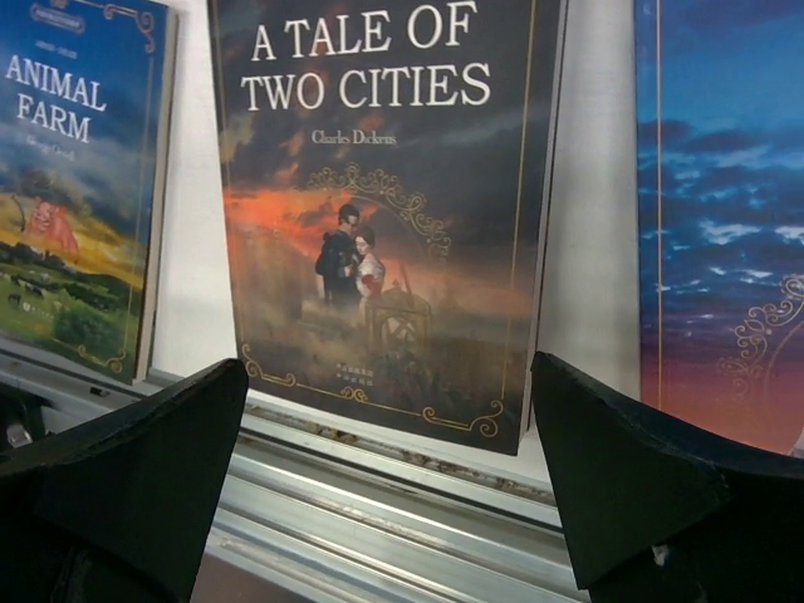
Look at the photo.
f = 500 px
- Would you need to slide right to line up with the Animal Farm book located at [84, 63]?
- No.
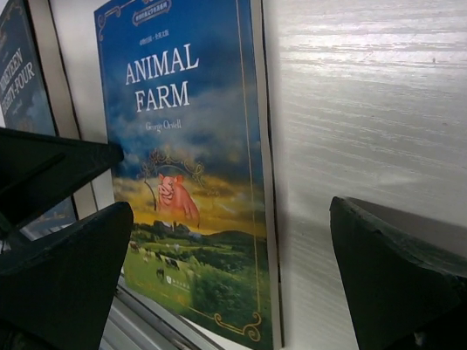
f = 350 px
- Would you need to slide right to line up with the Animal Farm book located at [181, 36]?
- No.
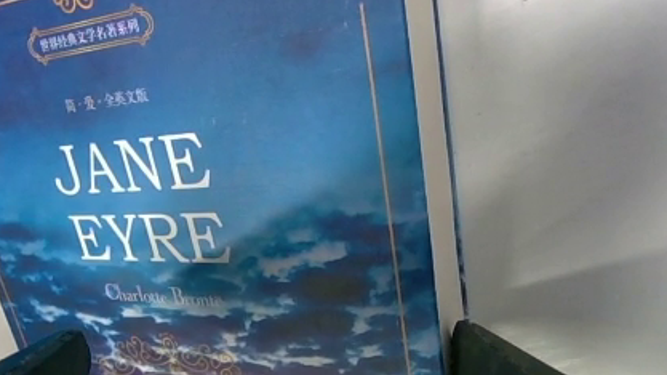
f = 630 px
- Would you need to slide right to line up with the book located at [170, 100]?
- No.
